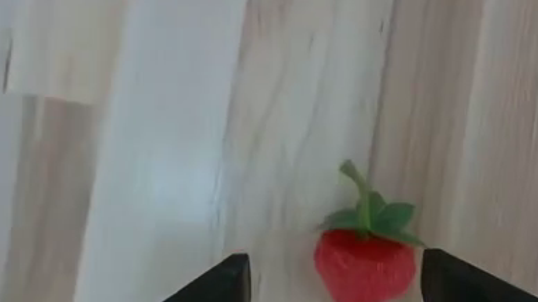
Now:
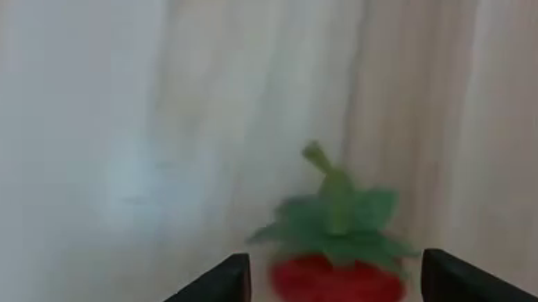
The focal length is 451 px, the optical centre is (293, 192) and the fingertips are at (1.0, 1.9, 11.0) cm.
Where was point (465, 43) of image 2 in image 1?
[466, 82]
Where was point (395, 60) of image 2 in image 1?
[411, 95]
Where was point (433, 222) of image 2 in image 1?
[440, 222]
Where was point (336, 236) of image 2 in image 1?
[364, 230]
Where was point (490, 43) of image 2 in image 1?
[487, 81]
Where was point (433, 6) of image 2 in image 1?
[441, 53]
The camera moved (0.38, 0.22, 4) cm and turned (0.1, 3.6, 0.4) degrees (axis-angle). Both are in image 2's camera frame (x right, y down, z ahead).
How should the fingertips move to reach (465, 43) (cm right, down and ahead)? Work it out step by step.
Same point in image 1: (466, 82)
Lens distortion: small
Without the rotation = (466, 82) rotated by (-0.1, -3.6, -0.4) degrees = (433, 84)
Disparity in y = 84 - 43 = 41 px
Pixels from centre = 84 - 192 = -108 px
Depth = (focal length × move down - pixels from centre × move ahead) / disparity = (451 × 0.22 - (-108) × 4) / 41 = (99.22 - (-432)) / 41 = 531.22 / 41 = 13.0 cm
Right of the camera = (x - centre x) × depth / focal length = (465 - 293) × 13.0 / 451 = 5.0 cm
Down from the camera = (y - centre y) × depth / focal length = (43 - 192) × 13.0 / 451 = -4.3 cm
Offset = (right, down, depth) - fingertips = (5.0, -4.3, 13.0) - (1.0, 1.9, 11.0) = (4.0, -6.2, 2.0) cm
Between the fingers? no
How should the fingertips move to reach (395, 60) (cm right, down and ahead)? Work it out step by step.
Same point in image 1: (411, 95)
Lens distortion: small
Without the rotation = (411, 95) rotated by (-0.1, -3.6, -0.4) degrees = (380, 96)
Disparity in y = 96 - 60 = 36 px
Pixels from centre = 96 - 192 = -96 px
Depth = (focal length × move down - pixels from centre × move ahead) / disparity = (451 × 0.22 - (-96) × 4) / 36 = (99.22 - (-384)) / 36 = 483.22 / 36 = 13.4 cm
Right of the camera = (x - centre x) × depth / focal length = (395 - 293) × 13.4 / 451 = 3.0 cm
Down from the camera = (y - centre y) × depth / focal length = (60 - 192) × 13.4 / 451 = -3.9 cm
Offset = (right, down, depth) - fingertips = (3.0, -3.9, 13.4) - (1.0, 1.9, 11.0) = (2.0, -5.8, 2.4) cm
Between the fingers? no
